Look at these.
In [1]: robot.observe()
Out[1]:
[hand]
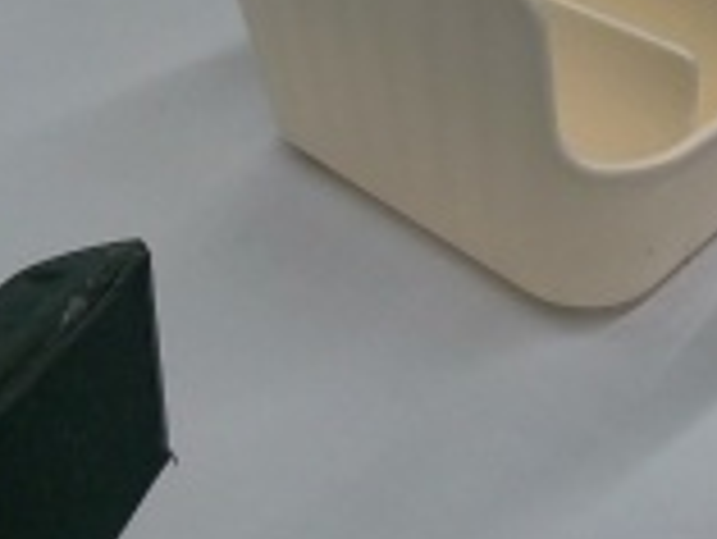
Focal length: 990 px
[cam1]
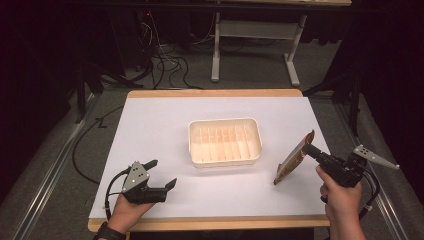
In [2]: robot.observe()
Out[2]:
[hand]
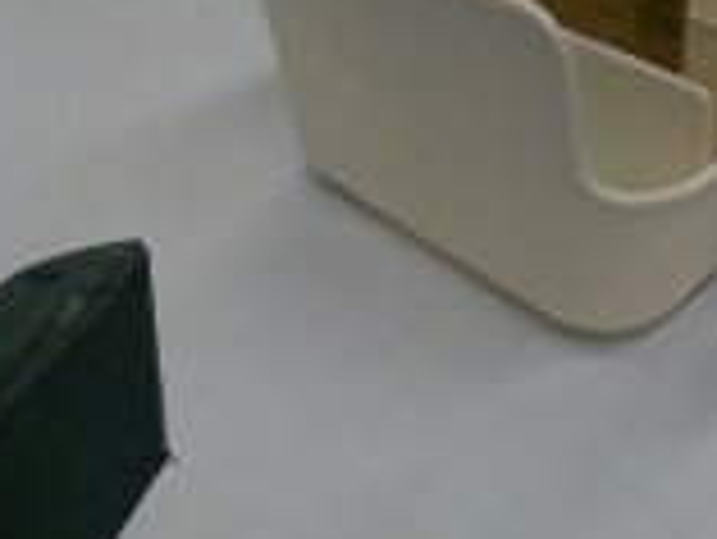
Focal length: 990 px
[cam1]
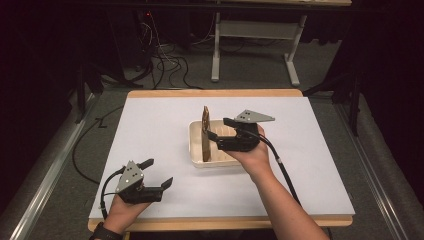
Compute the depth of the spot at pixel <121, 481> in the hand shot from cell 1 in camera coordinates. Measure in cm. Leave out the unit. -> 9.1
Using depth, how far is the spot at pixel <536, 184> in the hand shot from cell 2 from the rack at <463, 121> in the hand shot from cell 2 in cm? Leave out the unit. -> 2.3
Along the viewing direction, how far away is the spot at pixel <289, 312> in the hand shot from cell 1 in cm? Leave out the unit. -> 24.9
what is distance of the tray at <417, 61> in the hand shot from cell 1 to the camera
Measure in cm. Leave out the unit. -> 21.6
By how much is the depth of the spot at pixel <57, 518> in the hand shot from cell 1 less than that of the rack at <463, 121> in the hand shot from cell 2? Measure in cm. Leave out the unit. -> 14.8
